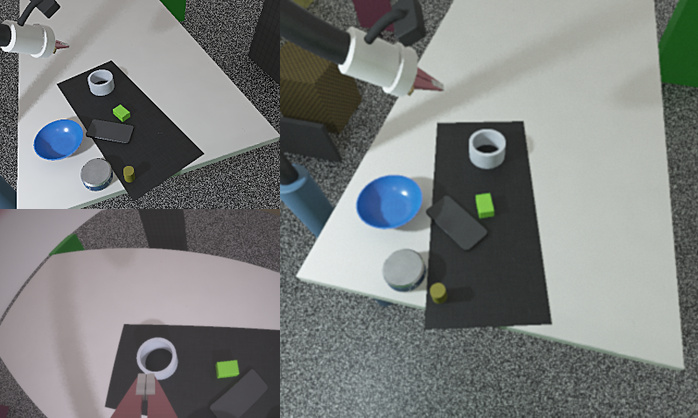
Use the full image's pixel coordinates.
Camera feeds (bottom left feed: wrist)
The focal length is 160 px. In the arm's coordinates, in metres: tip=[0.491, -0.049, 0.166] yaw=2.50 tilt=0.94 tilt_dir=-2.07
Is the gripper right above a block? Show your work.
Block: at (227, 368)
Where the gripper would land if it went straight down: (173, 399)
Offset right in the picture ≈ 0.131 m
Offset up in the picture ≈ 0.053 m
Picture right, in the arm's axes = (cos(yaw), sin(yaw)) = (cos(2.50), sin(2.50)) = (-0.801, 0.598)
Picture up, in the arm's axes = (-sin(yaw), cos(yaw)) = (-0.598, -0.801)
Move = offset right · picture right + offset up · picture up = 0.131 · (-0.801, 0.598) + 0.053 · (-0.598, -0.801) = (-0.137, 0.036) m
New position = tip + move = (0.491, -0.049) + (-0.137, 0.036) = (0.354, -0.013) m
Distance to move = √((-0.137)² + 0.036²) = 0.142 m
Lined up (within 0.02 m)? 0.142 ≥ 0.02, so no
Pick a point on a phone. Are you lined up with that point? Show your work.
Phone: at (239, 399)
Where the gripper would land if it went straight down: (173, 399)
Offset right in the picture ≈ 0.155 m
Offset up in the picture ≈ -0.018 m
Picture right, in the arm's axes = (cos(yaw), sin(yaw)) = (cos(2.50), sin(2.50)) = (-0.801, 0.598)
Picture up, in the arm's axes = (-sin(yaw), cos(yaw)) = (-0.598, -0.801)
Move = offset right · picture right + offset up · picture up = 0.155 · (-0.801, 0.598) + (-0.018) · (-0.598, -0.801) = (-0.113, 0.107) m
New position = tip + move = (0.491, -0.049) + (-0.113, 0.107) = (0.378, 0.058) m
Distance to move = √((-0.113)² + 0.107²) = 0.156 m
Lined up (within 0.02 m)? 0.156 ≥ 0.02, so no
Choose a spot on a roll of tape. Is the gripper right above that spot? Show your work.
Roll of tape: at (152, 347)
Where the gripper would land if it went straight down: (173, 399)
Offset right in the picture ≈ -0.044 m
Offset up in the picture ≈ 0.131 m
Picture right, in the arm's axes = (cos(yaw), sin(yaw)) = (cos(2.50), sin(2.50)) = (-0.801, 0.598)
Picture up, in the arm's axes = (-sin(yaw), cos(yaw)) = (-0.598, -0.801)
Move = offset right · picture right + offset up · picture up = -0.044 · (-0.801, 0.598) + 0.131 · (-0.598, -0.801) = (-0.043, -0.131) m
New position = tip + move = (0.491, -0.049) + (-0.043, -0.131) = (0.448, -0.180) m
Distance to move = √((-0.043)² + (-0.131)²) = 0.138 m
Lined up (within 0.02 m)? 0.138 ≥ 0.02, so no
